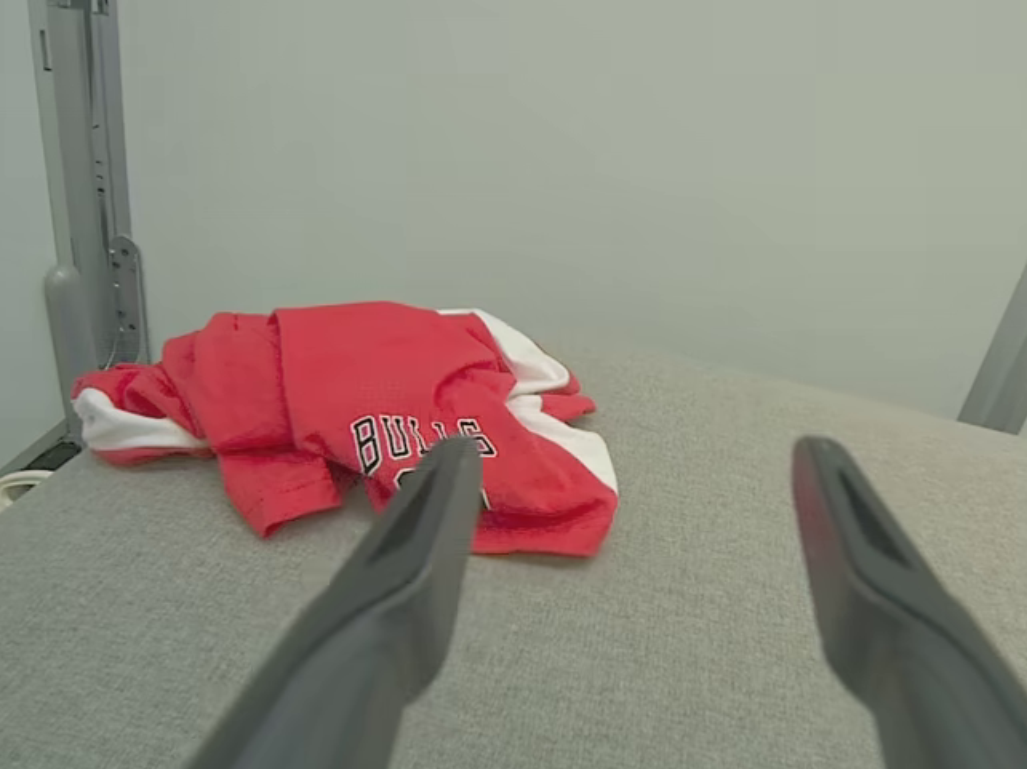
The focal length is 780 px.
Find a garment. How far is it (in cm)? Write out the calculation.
Pixel: (301, 390)
Edges: (73, 398), (602, 441)
Size in pixels = √((602 − 73)² + (441 − 398)²) = 531 px
Real size ≈ 24.9 cm
Depth = focal length × real size ÷ size in pixels = 780 × 24.9 ÷ 531 = 36.6 cm
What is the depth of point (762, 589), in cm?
33.8
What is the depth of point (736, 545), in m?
0.361
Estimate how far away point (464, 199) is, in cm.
83.5
